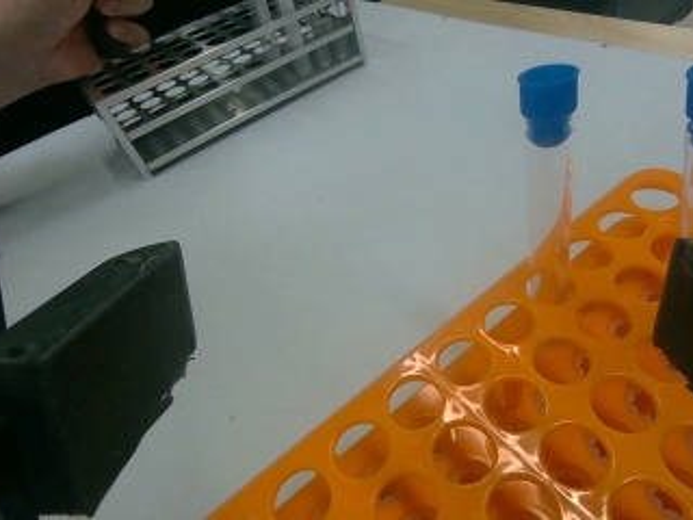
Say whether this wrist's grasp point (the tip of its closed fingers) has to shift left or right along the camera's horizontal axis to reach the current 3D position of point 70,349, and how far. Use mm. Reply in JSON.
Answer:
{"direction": "left", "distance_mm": 53}

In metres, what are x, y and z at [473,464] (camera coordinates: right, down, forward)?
(0.039, 0.062, 0.140)

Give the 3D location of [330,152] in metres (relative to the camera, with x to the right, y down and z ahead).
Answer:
(-0.012, -0.085, 0.374)

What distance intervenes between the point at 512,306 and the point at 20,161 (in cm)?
54.1

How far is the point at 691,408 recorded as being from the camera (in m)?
0.126

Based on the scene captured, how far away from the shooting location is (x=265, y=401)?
22.8cm

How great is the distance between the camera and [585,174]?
279 millimetres

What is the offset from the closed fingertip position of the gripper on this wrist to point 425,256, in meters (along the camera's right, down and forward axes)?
(0.027, -0.008, 0.156)

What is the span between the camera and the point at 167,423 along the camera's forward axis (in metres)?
0.235

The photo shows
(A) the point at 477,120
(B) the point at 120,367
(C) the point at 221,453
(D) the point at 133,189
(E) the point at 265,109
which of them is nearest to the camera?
(B) the point at 120,367

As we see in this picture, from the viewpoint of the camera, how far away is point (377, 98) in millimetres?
419

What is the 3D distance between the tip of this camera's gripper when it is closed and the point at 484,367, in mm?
62

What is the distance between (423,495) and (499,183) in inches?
8.40

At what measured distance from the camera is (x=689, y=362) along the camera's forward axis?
7.4 centimetres

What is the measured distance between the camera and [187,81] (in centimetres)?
42.0

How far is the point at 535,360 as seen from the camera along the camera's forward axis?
0.152m

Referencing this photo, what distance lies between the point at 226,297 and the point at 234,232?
61 millimetres

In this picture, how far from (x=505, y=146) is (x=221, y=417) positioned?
0.813 ft

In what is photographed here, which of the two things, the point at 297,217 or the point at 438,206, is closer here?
the point at 438,206

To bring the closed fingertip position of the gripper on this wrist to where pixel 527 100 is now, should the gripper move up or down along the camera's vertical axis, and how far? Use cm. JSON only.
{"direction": "up", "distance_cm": 5.1}

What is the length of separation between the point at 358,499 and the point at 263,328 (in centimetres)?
13.9

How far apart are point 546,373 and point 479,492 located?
0.047 metres

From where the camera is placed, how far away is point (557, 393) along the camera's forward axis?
14.1 centimetres

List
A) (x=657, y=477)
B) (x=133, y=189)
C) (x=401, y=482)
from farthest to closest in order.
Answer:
(x=133, y=189)
(x=401, y=482)
(x=657, y=477)

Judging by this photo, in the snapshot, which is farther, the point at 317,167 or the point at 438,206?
the point at 317,167

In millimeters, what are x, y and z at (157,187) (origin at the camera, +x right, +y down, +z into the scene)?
(-155, -60, 404)
